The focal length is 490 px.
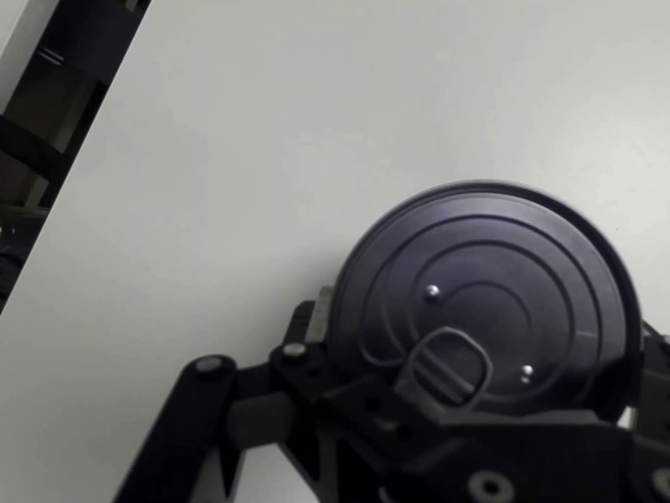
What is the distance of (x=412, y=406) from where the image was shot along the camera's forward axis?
89mm

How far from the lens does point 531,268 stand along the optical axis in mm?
131

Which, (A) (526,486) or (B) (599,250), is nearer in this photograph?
(A) (526,486)

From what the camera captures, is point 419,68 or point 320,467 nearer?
point 320,467

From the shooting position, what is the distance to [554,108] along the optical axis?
1.048 feet

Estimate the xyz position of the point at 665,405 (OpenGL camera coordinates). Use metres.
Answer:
(0.062, -0.029, -0.088)

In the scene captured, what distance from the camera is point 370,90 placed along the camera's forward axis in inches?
13.41

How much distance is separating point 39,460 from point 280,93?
322 mm

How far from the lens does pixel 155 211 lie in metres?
0.364

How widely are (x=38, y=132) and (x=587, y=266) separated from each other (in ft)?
2.355

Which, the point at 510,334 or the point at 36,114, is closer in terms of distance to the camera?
the point at 510,334

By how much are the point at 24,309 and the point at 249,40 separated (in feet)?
0.853

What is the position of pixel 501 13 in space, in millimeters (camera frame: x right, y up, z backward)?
(114, 162, -327)

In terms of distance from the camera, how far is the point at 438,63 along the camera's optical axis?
333mm

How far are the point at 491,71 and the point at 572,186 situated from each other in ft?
0.311

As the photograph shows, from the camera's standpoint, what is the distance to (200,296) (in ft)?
1.168

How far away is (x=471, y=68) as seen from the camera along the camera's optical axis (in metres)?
0.329

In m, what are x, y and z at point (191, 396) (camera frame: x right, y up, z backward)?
(-0.030, -0.030, -0.103)

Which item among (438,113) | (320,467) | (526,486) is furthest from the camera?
(438,113)

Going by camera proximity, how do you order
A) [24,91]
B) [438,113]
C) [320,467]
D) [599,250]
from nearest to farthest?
[320,467], [599,250], [438,113], [24,91]

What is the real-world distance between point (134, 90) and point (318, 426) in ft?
1.125

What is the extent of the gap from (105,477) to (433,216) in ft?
1.137

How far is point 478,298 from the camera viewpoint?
0.435 ft
